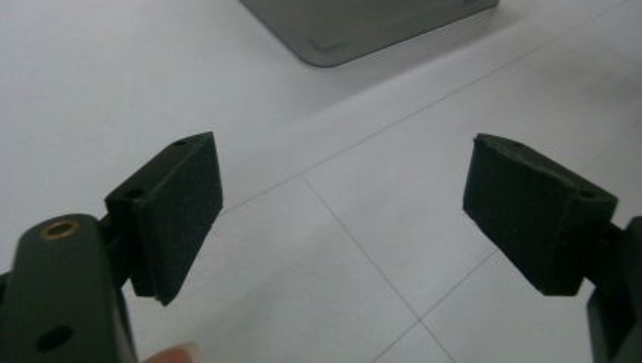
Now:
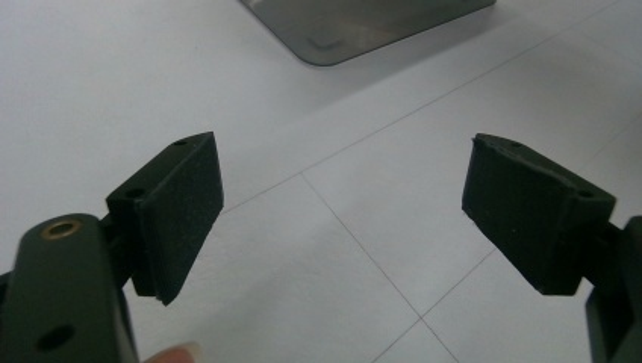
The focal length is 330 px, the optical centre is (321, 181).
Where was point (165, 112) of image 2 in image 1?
[167, 113]
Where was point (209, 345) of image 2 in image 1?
[207, 345]
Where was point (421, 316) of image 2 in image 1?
[420, 318]
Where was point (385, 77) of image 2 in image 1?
[386, 79]
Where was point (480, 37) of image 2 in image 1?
[483, 38]
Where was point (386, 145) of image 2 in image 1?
[387, 147]
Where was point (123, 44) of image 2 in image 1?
[126, 45]
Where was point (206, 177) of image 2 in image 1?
[205, 178]
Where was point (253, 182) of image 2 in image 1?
[253, 182]
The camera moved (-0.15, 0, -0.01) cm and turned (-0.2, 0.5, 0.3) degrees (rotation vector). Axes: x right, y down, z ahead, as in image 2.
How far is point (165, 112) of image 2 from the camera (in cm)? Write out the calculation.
Match in image 1: (167, 113)
Lens distortion: small
Corrected for the turn = (167, 113) rotated by (0.2, -0.5, -0.3) degrees = (163, 112)
Disparity in x = 163 − 165 = -2 px, too small to triangulate
Depth ≈ 19.6 cm
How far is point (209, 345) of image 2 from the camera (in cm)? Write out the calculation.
Match in image 1: (207, 345)
Lens distortion: small
Corrected for the turn = (207, 345) rotated by (0.2, -0.5, -0.3) degrees = (205, 345)
Disparity in x = 205 − 209 = -4 px, too small to triangulate
Depth ≈ 13.0 cm
